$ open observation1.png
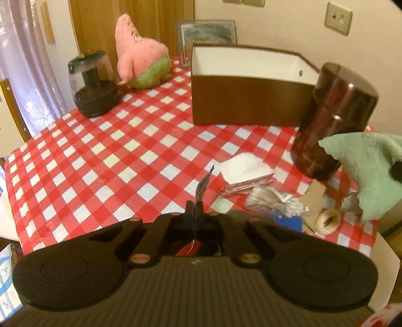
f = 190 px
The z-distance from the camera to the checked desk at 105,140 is thirty-eight centimetres.
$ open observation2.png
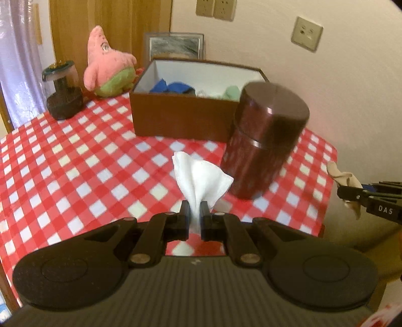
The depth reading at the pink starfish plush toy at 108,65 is forty-six centimetres.
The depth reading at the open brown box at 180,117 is thirty-nine centimetres.
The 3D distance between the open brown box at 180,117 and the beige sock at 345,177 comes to thirty-three centimetres.
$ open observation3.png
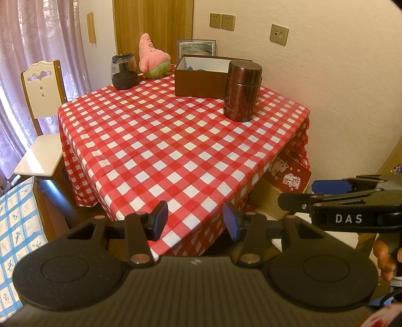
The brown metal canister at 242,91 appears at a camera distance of fifty-four centimetres.
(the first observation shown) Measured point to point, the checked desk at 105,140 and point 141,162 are eleven centimetres apart.
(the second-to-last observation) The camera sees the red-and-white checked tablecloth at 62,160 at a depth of thirty-six centimetres.
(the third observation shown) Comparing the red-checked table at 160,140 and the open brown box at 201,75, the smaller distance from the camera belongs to the red-checked table.
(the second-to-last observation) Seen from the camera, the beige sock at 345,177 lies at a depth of twenty centimetres.
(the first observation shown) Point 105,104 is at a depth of forty-three centimetres.
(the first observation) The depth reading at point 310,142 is twenty-seven centimetres.
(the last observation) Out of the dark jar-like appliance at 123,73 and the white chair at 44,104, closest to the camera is the dark jar-like appliance.
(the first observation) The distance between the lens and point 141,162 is thirty-four centimetres.
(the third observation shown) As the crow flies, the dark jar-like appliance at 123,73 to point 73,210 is ninety-nine centimetres.
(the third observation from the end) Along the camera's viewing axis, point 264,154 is thirty-four centimetres out.
